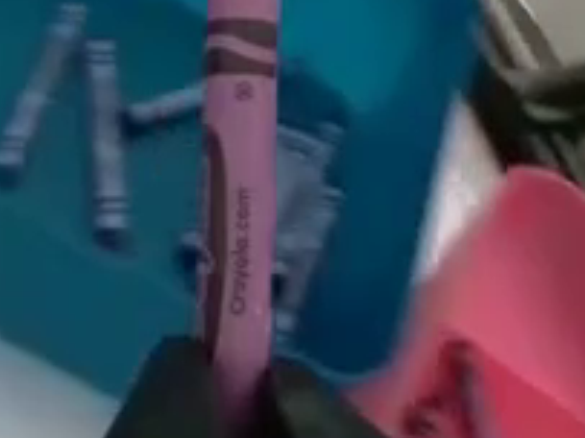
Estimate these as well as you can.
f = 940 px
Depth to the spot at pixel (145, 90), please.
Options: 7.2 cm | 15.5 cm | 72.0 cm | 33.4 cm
33.4 cm
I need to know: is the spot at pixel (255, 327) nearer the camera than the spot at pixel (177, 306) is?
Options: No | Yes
Yes
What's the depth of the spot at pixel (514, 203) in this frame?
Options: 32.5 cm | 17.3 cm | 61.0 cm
32.5 cm
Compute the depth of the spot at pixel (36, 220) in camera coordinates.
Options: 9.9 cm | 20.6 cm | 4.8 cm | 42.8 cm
20.6 cm
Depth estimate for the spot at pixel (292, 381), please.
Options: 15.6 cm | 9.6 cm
9.6 cm
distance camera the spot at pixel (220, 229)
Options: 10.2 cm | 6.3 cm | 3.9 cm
10.2 cm
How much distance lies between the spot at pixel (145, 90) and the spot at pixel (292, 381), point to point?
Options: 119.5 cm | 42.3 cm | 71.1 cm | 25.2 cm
25.2 cm
